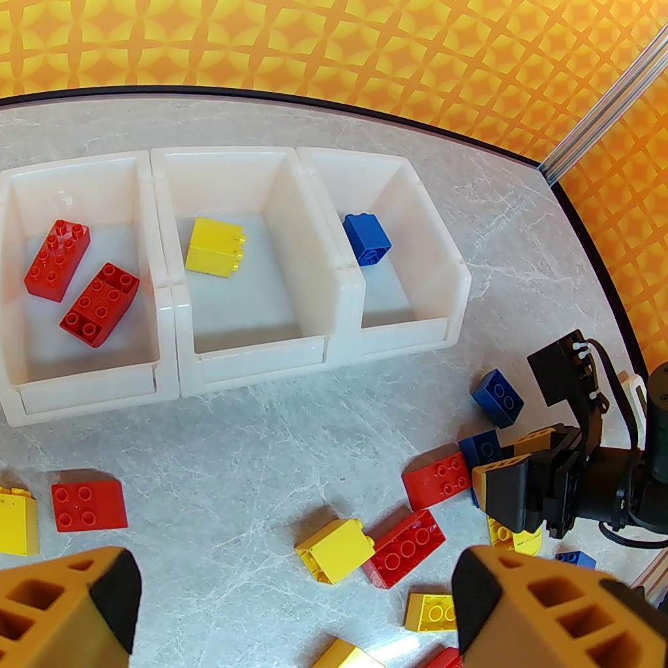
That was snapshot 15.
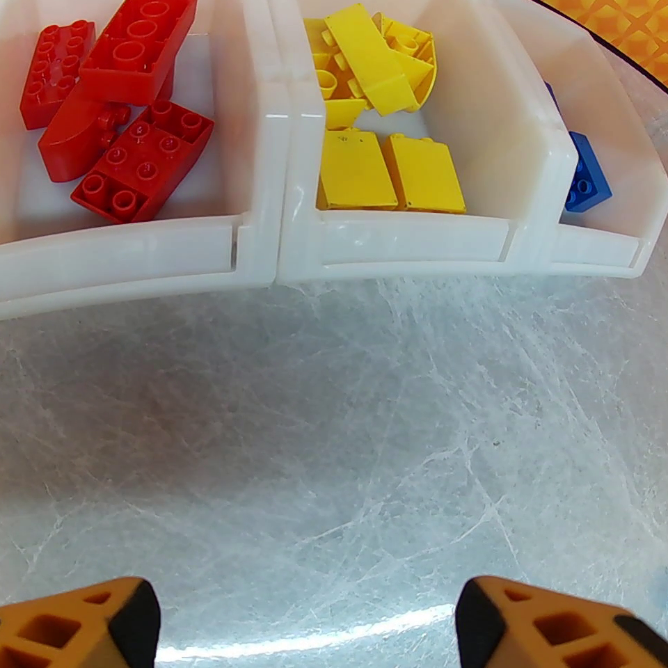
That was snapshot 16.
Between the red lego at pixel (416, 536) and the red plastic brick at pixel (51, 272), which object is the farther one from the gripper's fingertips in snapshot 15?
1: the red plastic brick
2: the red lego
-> 1: the red plastic brick
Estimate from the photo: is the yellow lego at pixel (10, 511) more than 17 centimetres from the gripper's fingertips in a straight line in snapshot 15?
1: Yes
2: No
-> 1: Yes
